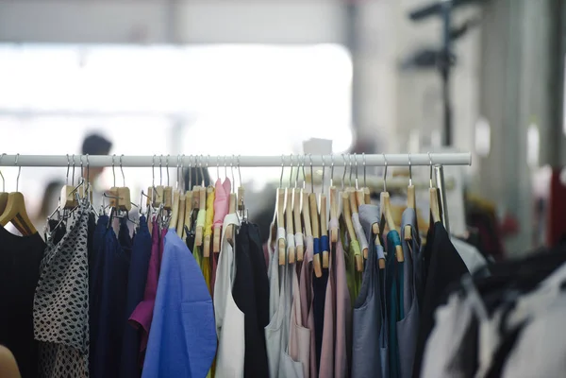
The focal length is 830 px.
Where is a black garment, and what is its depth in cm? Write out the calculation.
Pixel: (319, 311)
Edge pixels: (317, 370), (323, 269)
Span in pixels = √((323 − 317)² + (370 − 269)²) = 101 px
Physical span ≈ 20.7 cm
Distance = focal length × physical span / span in pixels = 830 × 20.7 / 101 = 170.1 cm
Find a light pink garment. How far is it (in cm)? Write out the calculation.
Pixel: (341, 316)
Edge pixels: (339, 238), (343, 376)
Span in pixels = √((343 − 339)² + (376 − 238)²) = 138 px
Physical span ≈ 27.6 cm
Distance = focal length × physical span / span in pixels = 830 × 27.6 / 138 = 166.0 cm
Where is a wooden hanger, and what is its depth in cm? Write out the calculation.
Pixel: (314, 226)
Edge pixels: (309, 154), (318, 277)
Span in pixels = √((318 − 309)² + (277 − 154)²) = 123 px
Physical span ≈ 26.1 cm
Distance = focal length × physical span / span in pixels = 830 × 26.1 / 123 = 176.1 cm
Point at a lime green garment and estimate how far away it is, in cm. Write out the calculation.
Pixel: (351, 265)
Edge pixels: (344, 225), (353, 304)
Span in pixels = √((353 − 344)² + (304 − 225)²) = 80 px
Physical span ≈ 16.7 cm
Distance = focal length × physical span / span in pixels = 830 × 16.7 / 80 = 173.3 cm
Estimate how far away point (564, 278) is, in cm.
132.9
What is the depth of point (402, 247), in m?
1.674
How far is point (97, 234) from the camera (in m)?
1.686
